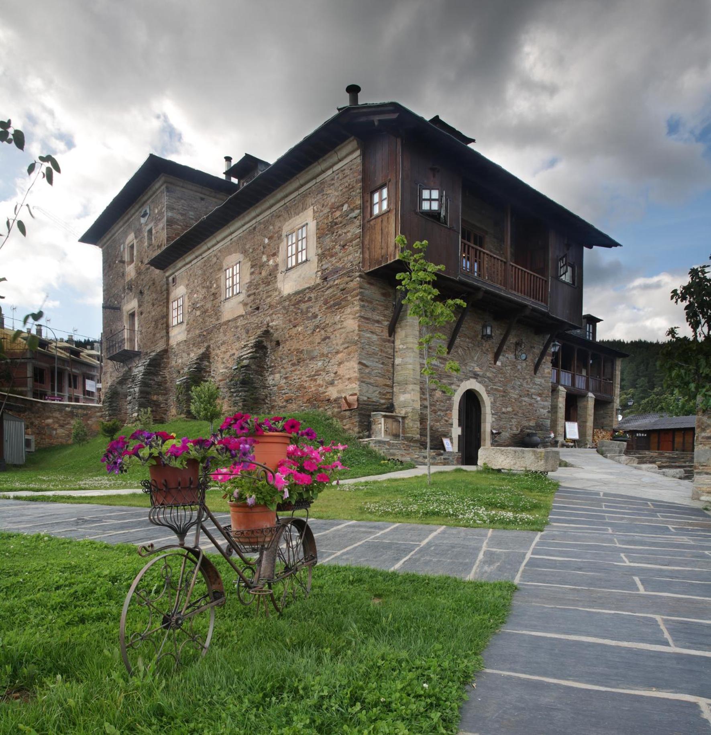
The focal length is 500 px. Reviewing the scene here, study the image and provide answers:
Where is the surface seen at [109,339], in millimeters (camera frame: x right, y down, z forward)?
(-12929, -1445, 26094)

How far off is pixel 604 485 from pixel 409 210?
293 inches

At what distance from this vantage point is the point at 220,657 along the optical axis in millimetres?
2143

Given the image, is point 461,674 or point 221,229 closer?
point 461,674

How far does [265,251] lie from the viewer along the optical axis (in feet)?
52.7

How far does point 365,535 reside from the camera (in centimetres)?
498

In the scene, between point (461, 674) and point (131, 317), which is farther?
point (131, 317)

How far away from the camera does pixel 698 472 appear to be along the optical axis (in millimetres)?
7922

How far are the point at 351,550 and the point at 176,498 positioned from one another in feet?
8.09

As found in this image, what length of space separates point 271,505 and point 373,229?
10578 millimetres

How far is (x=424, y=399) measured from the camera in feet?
42.3

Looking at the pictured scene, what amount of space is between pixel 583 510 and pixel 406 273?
5448mm

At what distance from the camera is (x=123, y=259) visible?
25.5m

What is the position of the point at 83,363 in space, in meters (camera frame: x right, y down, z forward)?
(-21.18, -0.33, 38.66)

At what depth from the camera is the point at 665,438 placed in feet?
83.5

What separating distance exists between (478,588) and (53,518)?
5.48 metres

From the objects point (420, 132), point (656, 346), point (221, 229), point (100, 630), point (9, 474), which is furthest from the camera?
point (656, 346)

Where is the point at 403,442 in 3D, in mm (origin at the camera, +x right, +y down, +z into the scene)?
(1185, 1832, 12219)

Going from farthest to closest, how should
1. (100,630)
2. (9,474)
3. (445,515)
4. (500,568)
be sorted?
(9,474), (445,515), (500,568), (100,630)

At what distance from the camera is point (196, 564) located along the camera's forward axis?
2.26 metres

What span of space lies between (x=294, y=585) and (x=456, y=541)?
202 cm

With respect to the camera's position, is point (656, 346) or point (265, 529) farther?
point (656, 346)

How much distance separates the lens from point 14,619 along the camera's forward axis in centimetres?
269
